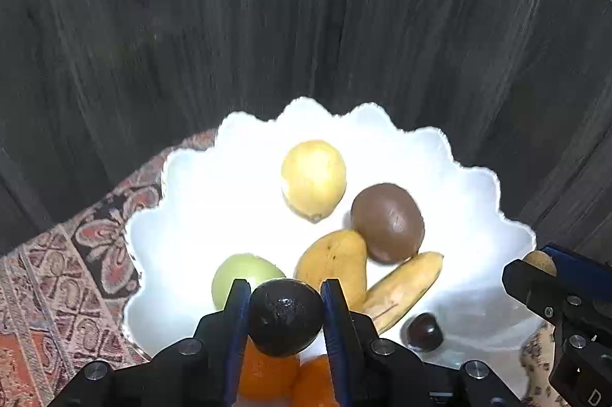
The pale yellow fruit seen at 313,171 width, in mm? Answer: 54 mm.
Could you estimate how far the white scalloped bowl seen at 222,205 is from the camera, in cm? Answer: 23.8 cm.
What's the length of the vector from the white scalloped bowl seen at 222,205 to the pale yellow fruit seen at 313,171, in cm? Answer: 7.4 cm.
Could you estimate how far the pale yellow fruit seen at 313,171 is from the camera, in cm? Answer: 23.7 cm.
